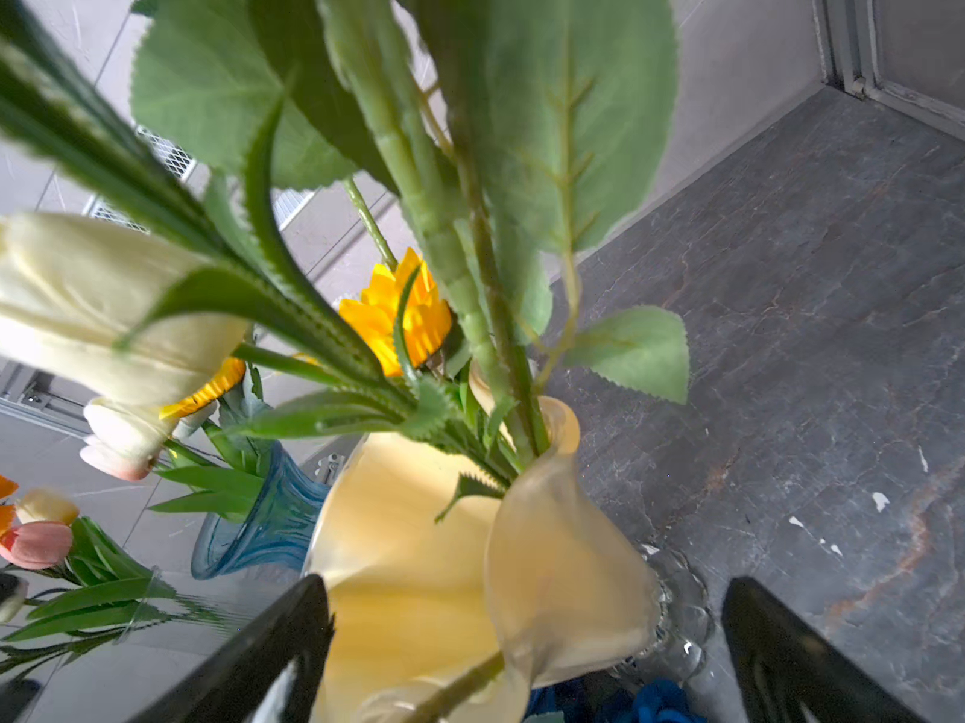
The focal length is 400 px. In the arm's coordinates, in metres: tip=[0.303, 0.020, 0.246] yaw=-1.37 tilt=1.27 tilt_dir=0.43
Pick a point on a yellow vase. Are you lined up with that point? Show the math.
Yellow vase: at (525, 578)
Where the gripper would land if lowered vertically: (777, 691)
Offset right in the image ≈ -0.022 m
Offset up in the image ≈ 0.012 m
Image right, in the arm's axes = (cos(yaw), sin(yaw)) = (cos(-1.37), sin(-1.37)) = (0.199, -0.980)
Image up, in the arm's axes = (-sin(yaw), cos(yaw)) = (0.980, 0.199)
Move = offset right × image right + offset up × image up = -0.022 × (0.199, -0.980) + 0.012 × (0.980, 0.199) = (0.007, 0.024) m
New position = tip + move = (0.303, 0.020) + (0.007, 0.024) = (0.310, 0.044) m
Distance to move = √(0.007² + 0.024²) = 0.025 m
Lined up (within 0.02 m)? 0.025 ≥ 0.02, so no
